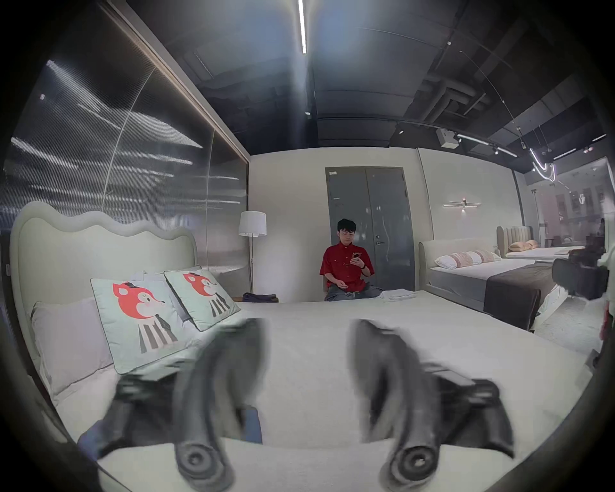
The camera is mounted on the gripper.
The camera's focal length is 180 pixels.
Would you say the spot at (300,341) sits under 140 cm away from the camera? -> Yes
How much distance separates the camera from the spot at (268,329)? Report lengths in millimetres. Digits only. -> 860
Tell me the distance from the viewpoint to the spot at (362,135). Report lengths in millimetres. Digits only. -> 2649
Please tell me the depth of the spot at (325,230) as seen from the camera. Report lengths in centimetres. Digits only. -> 292.5
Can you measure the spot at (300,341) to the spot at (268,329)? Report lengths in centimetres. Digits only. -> 22.8
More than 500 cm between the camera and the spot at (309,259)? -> No
